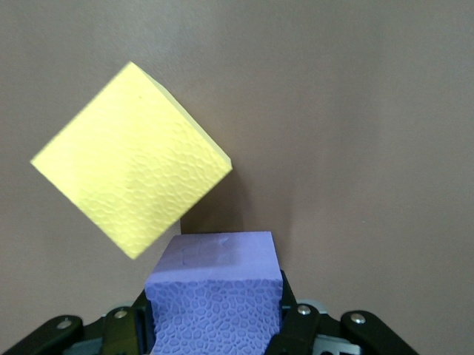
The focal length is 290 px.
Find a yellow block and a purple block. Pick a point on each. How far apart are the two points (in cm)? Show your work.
Yellow block: at (129, 177), depth: about 12.1 cm
Purple block: at (214, 295), depth: about 12.1 cm
Offset across the image: about 6.1 cm
Depth offset = 12.1 - 12.1 = 0.0 cm
Distance = sqrt(offset across the image^2 + depth offset^2) = sqrt(6.1^2 + 0.0^2) = 6.1 cm
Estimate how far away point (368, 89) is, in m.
0.18
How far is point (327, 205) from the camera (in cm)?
19.2
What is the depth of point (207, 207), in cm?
18.9
